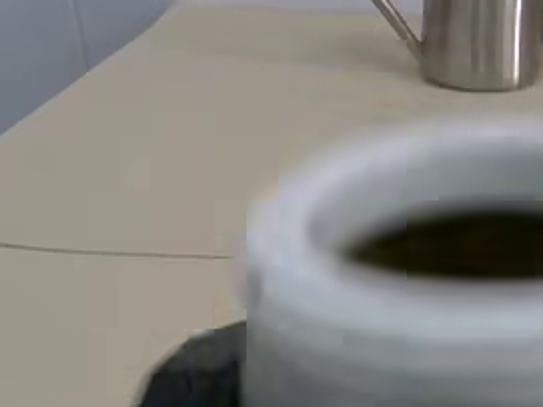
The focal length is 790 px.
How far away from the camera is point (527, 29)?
0.47 m

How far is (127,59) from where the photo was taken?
58.7 centimetres

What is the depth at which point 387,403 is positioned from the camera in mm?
59

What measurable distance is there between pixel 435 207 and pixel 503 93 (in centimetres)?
42.5

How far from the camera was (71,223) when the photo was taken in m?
0.35

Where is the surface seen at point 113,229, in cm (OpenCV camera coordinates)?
(-6.3, 1.1, 33.8)

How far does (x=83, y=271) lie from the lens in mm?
307

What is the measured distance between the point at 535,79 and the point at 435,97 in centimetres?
6.9

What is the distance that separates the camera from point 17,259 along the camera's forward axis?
12.63 inches

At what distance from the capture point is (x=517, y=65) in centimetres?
47.4

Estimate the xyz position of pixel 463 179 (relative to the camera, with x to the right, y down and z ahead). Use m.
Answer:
(0.019, -0.002, 0.077)

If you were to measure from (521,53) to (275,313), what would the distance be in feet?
1.46

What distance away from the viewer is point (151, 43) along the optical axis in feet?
2.05

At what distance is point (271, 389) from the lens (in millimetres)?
67

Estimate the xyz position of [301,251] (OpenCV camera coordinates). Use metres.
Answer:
(0.003, 0.004, 0.069)

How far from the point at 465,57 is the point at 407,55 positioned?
8.7cm
